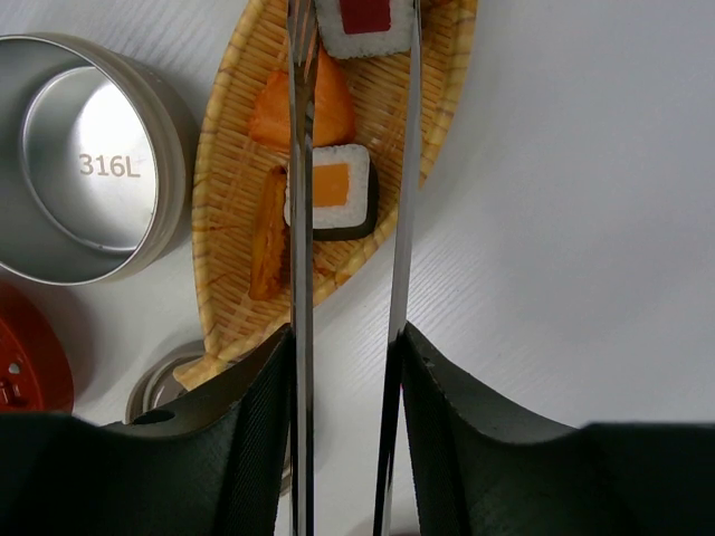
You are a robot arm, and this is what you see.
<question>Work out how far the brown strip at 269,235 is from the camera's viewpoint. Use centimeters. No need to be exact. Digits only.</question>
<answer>21</answer>
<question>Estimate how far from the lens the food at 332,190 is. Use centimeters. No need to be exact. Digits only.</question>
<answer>20</answer>
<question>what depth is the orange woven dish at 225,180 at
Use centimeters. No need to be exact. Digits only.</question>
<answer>22</answer>
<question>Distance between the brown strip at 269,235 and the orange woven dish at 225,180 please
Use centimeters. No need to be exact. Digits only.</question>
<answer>4</answer>
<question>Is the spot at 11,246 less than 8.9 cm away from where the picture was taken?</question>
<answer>nope</answer>
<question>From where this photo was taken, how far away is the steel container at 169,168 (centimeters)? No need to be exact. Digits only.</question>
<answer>20</answer>
